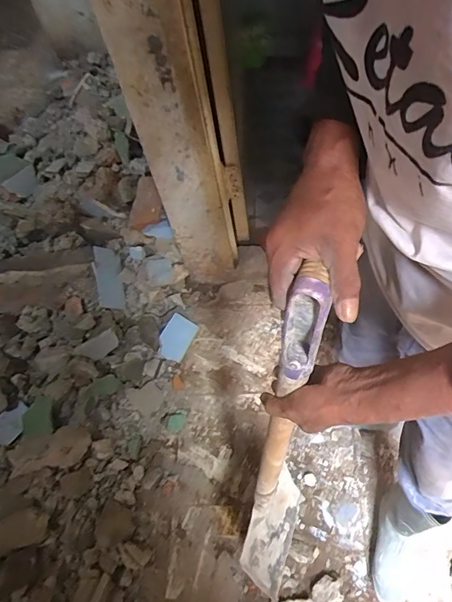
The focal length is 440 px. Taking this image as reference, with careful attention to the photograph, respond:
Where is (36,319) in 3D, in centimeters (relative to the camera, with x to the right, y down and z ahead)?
(-56.0, 6.0, 140.1)

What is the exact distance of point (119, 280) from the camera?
141.4cm

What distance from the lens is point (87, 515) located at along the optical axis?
1137mm

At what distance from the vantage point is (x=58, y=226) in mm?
1426

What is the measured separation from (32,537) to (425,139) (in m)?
1.212

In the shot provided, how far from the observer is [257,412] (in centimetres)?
123.5

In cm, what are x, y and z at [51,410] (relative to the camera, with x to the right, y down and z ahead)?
(-46.2, 29.6, 123.9)

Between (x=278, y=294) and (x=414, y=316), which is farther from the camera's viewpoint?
(x=414, y=316)

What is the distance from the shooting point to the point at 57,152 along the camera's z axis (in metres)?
1.569

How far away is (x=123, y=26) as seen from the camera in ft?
2.565

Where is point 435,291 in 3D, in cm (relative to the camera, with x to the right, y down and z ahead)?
(22.5, -1.0, 44.5)

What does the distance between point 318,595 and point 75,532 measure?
0.606m

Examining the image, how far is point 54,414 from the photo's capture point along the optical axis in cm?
124.8

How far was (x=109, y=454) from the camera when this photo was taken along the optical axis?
3.952ft

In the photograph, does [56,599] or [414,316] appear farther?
[56,599]

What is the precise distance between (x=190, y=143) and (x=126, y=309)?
612 millimetres

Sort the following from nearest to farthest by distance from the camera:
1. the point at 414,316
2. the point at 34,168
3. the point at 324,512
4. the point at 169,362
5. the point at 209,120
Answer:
the point at 414,316, the point at 209,120, the point at 324,512, the point at 169,362, the point at 34,168

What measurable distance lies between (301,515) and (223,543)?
208 mm

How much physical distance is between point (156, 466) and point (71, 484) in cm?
21.2

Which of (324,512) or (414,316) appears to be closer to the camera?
(414,316)

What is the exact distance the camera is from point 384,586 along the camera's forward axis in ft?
3.111

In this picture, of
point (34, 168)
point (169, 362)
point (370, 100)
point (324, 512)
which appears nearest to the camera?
point (370, 100)

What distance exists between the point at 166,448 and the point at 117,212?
0.763 m
